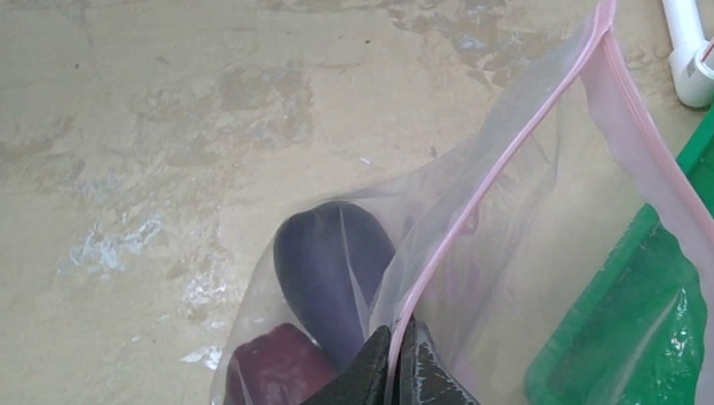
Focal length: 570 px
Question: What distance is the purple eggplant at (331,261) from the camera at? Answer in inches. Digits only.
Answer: 13.5

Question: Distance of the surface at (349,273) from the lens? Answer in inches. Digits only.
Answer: 13.4

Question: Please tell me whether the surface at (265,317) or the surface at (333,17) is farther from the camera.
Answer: surface at (333,17)

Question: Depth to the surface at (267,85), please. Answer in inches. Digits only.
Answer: 19.0

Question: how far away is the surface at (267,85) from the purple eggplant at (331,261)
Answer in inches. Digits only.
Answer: 7.8

